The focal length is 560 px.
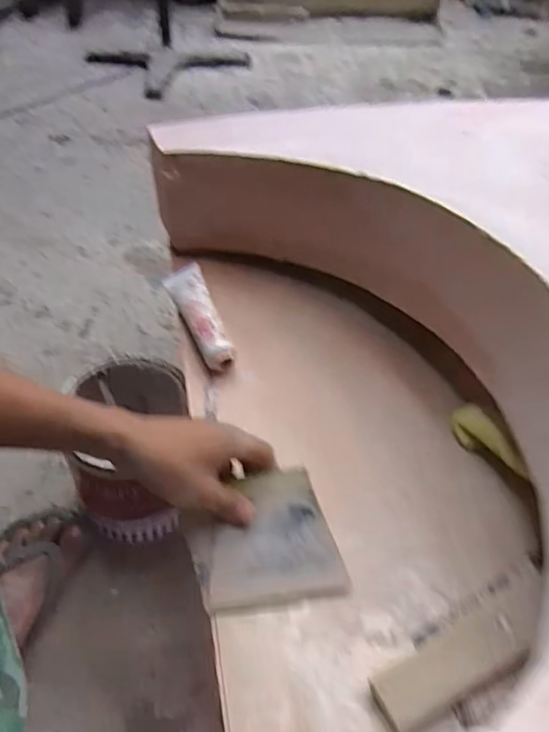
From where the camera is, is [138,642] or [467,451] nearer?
[467,451]

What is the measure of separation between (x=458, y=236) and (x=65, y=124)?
1293mm

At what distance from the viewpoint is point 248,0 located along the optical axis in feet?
6.13

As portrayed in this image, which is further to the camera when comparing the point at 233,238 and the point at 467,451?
the point at 233,238

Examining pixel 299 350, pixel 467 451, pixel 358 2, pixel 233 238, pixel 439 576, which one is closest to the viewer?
pixel 439 576

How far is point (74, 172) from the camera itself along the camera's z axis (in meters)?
1.32

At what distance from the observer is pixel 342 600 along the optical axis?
0.47m

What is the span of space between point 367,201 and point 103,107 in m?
1.18

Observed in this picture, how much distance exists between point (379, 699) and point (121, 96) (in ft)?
5.46

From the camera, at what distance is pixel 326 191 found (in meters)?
0.62

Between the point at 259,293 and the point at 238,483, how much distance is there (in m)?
0.28

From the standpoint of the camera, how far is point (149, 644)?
27.03 inches

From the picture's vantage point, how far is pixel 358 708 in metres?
0.42

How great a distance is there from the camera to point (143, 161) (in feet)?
4.63

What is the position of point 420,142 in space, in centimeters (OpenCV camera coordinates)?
(16.4, -25.7, 66.7)

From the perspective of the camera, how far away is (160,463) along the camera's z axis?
412 millimetres

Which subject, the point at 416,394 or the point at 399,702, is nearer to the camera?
the point at 399,702

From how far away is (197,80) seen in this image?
1.61m

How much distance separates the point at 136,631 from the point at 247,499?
347 mm

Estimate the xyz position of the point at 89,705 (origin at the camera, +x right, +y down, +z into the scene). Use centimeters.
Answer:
(-21.6, 39.1, 63.6)

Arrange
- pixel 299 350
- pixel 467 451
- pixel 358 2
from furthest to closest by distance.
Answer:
pixel 358 2, pixel 299 350, pixel 467 451

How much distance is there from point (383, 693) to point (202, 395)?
0.32 m

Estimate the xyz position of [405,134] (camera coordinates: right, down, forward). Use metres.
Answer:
(0.150, -0.273, 0.682)
